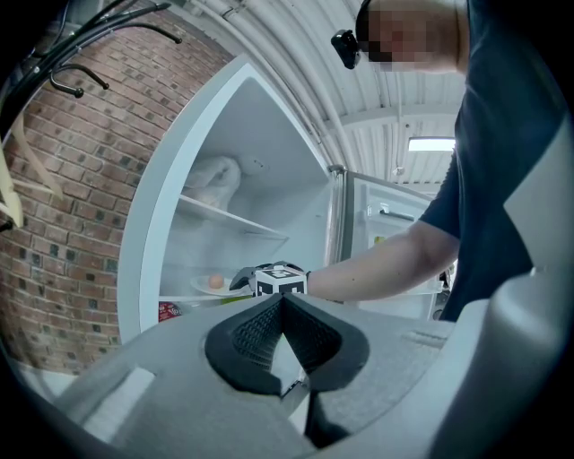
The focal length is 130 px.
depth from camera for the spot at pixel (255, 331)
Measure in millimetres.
71 millimetres
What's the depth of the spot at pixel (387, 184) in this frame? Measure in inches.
17.1 inches
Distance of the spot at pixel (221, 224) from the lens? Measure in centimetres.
59.0 centimetres
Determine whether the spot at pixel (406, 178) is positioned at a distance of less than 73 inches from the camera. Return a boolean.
False
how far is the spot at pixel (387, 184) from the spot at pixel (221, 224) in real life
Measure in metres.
0.723 metres
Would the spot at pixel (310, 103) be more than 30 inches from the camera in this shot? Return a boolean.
True
